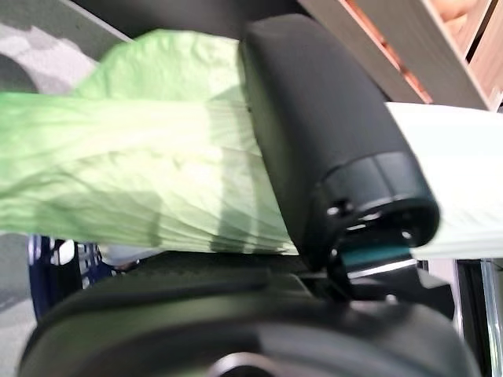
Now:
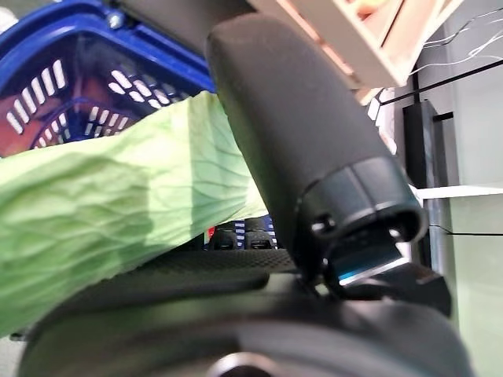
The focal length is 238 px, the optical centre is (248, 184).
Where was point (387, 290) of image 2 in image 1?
on the gripper
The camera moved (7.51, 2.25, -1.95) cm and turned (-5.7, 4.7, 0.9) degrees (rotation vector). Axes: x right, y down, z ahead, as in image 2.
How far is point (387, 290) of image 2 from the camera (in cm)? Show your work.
Same point in image 1: it moves with the camera, so can't triangulate
Estimated depth ≈ 5.5 cm
